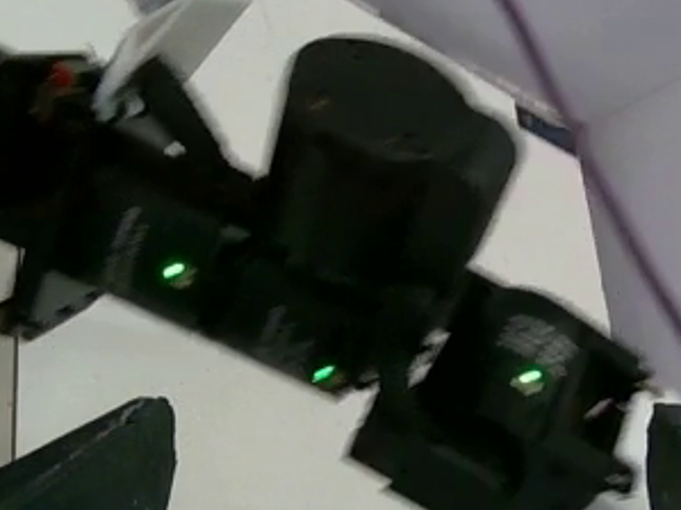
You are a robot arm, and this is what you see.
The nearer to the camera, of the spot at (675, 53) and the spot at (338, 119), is the spot at (338, 119).
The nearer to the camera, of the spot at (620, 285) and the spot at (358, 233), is the spot at (358, 233).
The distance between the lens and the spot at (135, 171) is 302 millimetres.
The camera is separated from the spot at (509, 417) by 272 millimetres.
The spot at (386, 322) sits 279 millimetres from the camera.
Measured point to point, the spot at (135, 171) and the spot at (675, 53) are 818 millimetres apart.
